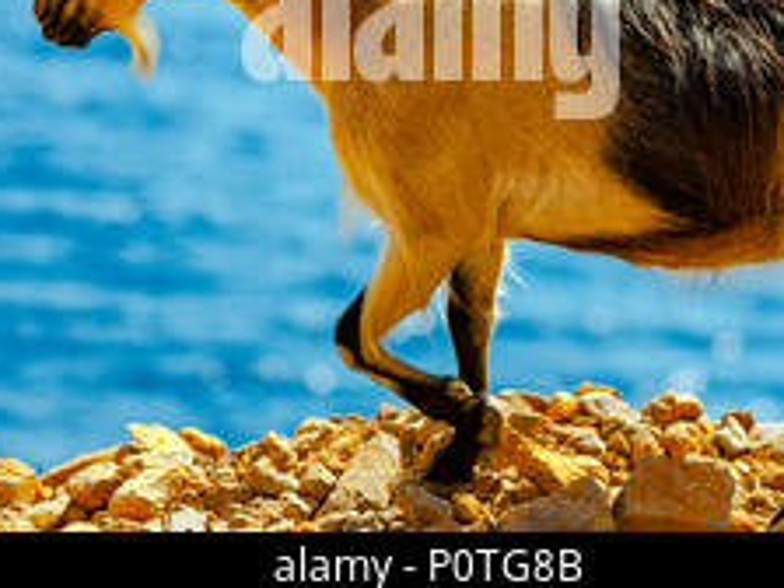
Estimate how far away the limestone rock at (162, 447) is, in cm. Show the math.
Edges: (131, 445), (195, 453)
True size ~ 16.8 cm
Size in pixels = sqrt((195 - 131)**2 + (453 - 445)**2) = 64 px
Focal length ~ 2080 px
Distance from the camera = focal length * true size / size in pixels = 2080 * 16.8 / 64 = 546.0 cm
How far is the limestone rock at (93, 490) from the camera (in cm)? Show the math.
Edges: (107, 458), (75, 510)
True size ~ 14.9 cm
Size in pixels = sqrt((107 - 75)**2 + (510 - 458)**2) = 61 px
Distance from the camera = focal length * true size / size in pixels = 2080 * 14.9 / 61 = 508.1 cm
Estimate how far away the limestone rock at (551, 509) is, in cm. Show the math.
Edges: (502, 517), (613, 517)
True size ~ 23.9 cm
Size in pixels = 613 - 502 = 111 px
Distance from the camera = focal length * true size / size in pixels = 2080 * 23.9 / 111 = 447.9 cm
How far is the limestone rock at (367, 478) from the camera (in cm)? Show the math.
Edges: (386, 433), (339, 514)
True size ~ 22.5 cm
Size in pixels = sqrt((386 - 339)**2 + (514 - 433)**2) = 94 px
Distance from the camera = focal length * true size / size in pixels = 2080 * 22.5 / 94 = 497.9 cm
